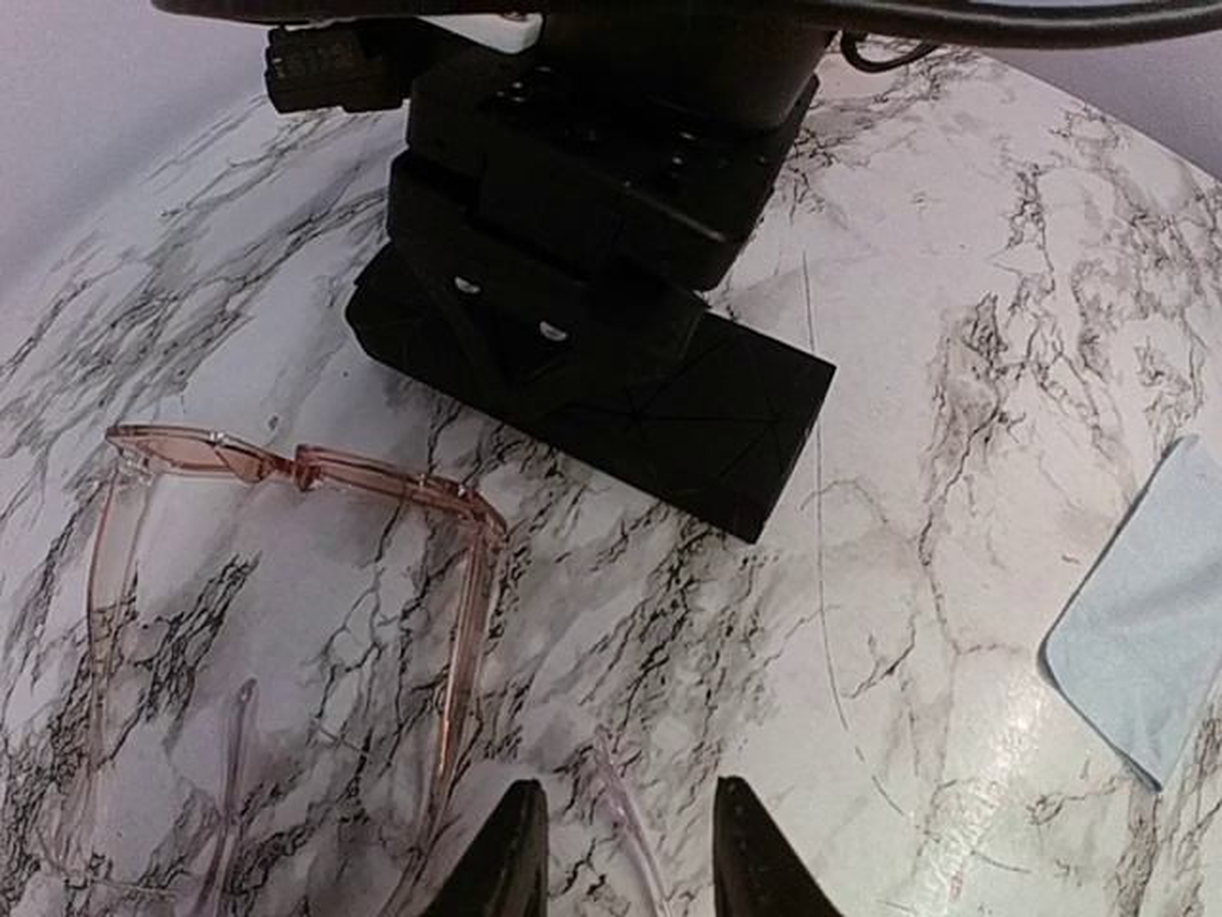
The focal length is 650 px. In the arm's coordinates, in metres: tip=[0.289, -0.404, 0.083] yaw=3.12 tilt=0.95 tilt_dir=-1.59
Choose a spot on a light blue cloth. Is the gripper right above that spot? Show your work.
Light blue cloth: at (1131, 654)
Where the gripper would land: (633, 808)
Error right in the image: about 0.167 m
Error up in the image: about 0.027 m
Image right, in the arm's axes = (cos(yaw), sin(yaw)) = (cos(3.12), sin(3.12)) = (-1.000, 0.022)
Image up, in the arm's axes = (-sin(yaw), cos(yaw)) = (-0.022, -1.000)
Move = error right * image right + error up * image up = 0.167 * (-1.000, 0.022) + 0.027 * (-0.022, -1.000) = (-0.168, -0.023) m
Goal = tip + move = (0.289, -0.404) + (-0.168, -0.023) = (0.121, -0.427) m
Distance to move = sqrt((-0.168)^2 + (-0.023)^2) = 0.170 m
Lined up (within 0.02 m)? 0.170 >= 0.02, so no
